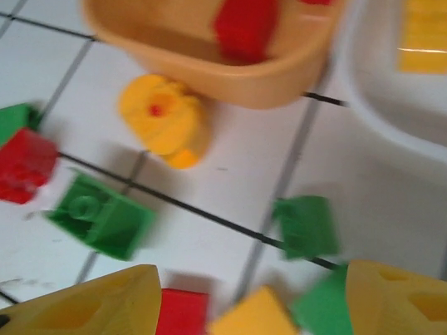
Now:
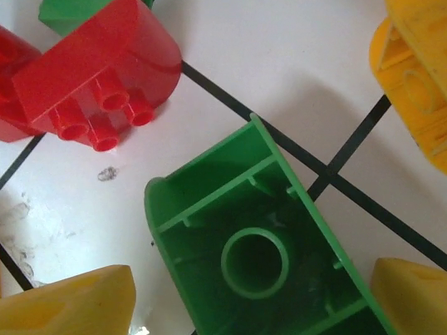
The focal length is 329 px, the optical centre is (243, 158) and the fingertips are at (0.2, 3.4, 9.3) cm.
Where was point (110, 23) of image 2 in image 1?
[14, 144]
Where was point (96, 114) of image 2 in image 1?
[17, 185]
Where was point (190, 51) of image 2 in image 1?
[62, 146]
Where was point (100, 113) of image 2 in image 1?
[18, 184]
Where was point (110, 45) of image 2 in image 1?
[17, 153]
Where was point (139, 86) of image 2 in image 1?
[36, 168]
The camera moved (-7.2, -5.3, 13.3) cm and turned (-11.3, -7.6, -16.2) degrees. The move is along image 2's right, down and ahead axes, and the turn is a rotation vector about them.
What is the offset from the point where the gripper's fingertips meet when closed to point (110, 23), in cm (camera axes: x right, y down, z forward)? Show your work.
Match in image 1: (14, 144)
Lens distortion: small, but the point shifts too little to triangulate reliably
Depth ≈ 9.6 cm
Right of the camera = (x − centre x) × depth ÷ focal length = (110 − 243) × 9.6 ÷ 329 = -3.9 cm
Down from the camera = (y − centre y) × depth ÷ focal length = (23 − 158) × 9.6 ÷ 329 = -3.9 cm
Offset = (right, down, depth) − fingertips = (-3.9, -3.9, 9.6) − (0.2, 3.4, 9.3) = (-4.1, -7.3, 0.3) cm
Between the fingers? no
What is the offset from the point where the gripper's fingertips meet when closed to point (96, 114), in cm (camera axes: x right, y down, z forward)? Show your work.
Match in image 1: (17, 185)
Lens distortion: small
Without the rotation = (17, 185) rotated by (11.3, 7.6, 16.2) degrees = (82, 66)
Shift in y = 66 − 114 = -48 px
Pixels from centre = 66 − 158 = -92 px
Depth = (focal length × move down − pixels from centre × move ahead) ÷ shift = (329 × (-5.3) − (-92) × 13.3) ÷ (-48) = (-1743.7 − (-1223.6)) ÷ (-48) = -520.1 ÷ (-48) = 10.8 cm
Right of the camera = (x − centre x) × depth ÷ focal length = (96 − 243) × 10.8 ÷ 329 = -4.8 cm
Down from the camera = (y − centre y) × depth ÷ focal length = (114 − 158) × 10.8 ÷ 329 = -1.4 cm
Offset = (right, down, depth) − fingertips = (-4.8, -1.4, 10.8) − (0.2, 3.4, 9.3) = (-5.0, -4.8, 1.5) cm
Between the fingers? no
